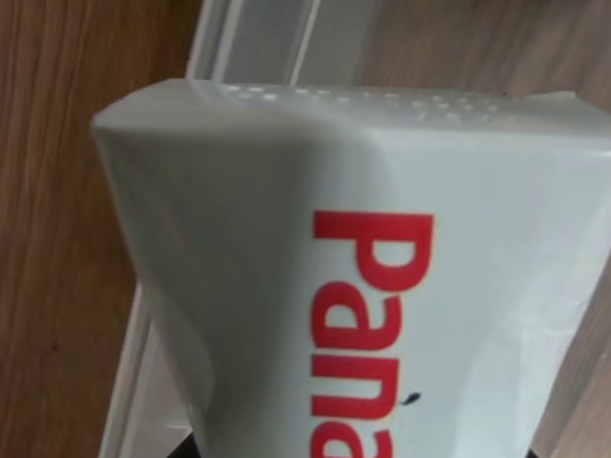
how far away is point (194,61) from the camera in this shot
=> The distance from the camera to point (194,61) is 17.1 cm.
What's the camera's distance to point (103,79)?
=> From the lens, point (103,79) is about 18.0 cm away.
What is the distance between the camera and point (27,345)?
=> In camera coordinates, point (27,345) has a depth of 21.0 cm.
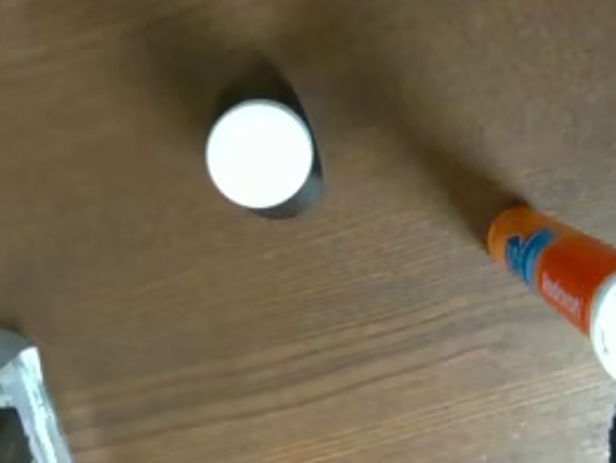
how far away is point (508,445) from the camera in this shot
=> The distance from the camera to point (508,445) is 34.9 cm.
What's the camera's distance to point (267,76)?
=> From the lens, point (267,76) is about 32.2 cm away.
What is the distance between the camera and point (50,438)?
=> In camera coordinates, point (50,438) has a depth of 32.7 cm.
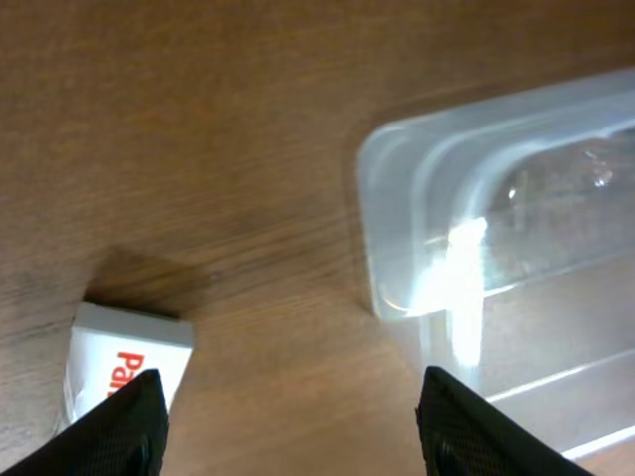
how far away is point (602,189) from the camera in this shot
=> The distance from the camera to point (602,189) is 25.7 cm.
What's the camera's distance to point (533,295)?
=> From the lens, point (533,295) is about 27.1 cm away.
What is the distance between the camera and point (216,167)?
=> In camera coordinates, point (216,167) has a depth of 19.1 cm.
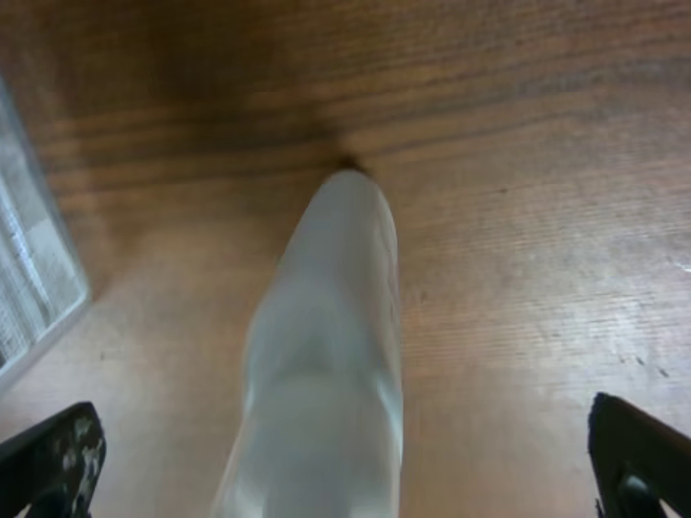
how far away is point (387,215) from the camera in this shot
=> The distance from the camera to point (387,215) is 16.8 cm.
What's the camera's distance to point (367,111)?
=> From the lens, point (367,111) is about 15.8 cm away.
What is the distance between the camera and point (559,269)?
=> In camera coordinates, point (559,269) has a depth of 17.7 cm.
